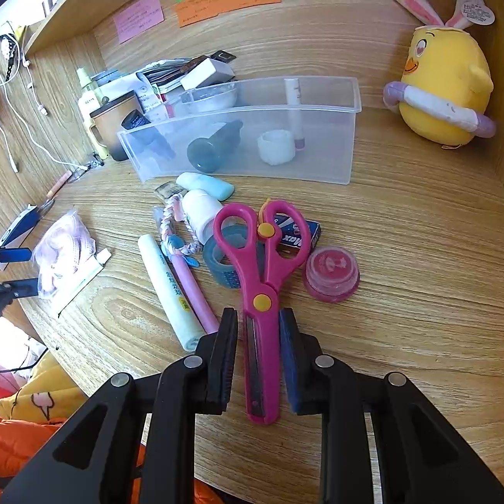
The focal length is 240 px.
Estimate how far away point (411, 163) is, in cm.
20.5
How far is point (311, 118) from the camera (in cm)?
15.5
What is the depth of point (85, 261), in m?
0.191
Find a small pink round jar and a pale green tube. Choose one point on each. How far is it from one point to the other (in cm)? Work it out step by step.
Small pink round jar: at (332, 273), depth: about 12.7 cm
Pale green tube: at (171, 289), depth: about 14.4 cm
Offset across the image: about 9.6 cm
Depth offset = 14.4 - 12.7 = 1.7 cm
Straight-line distance = sqrt(offset across the image^2 + depth offset^2) = sqrt(9.6^2 + 1.7^2) = 9.7 cm
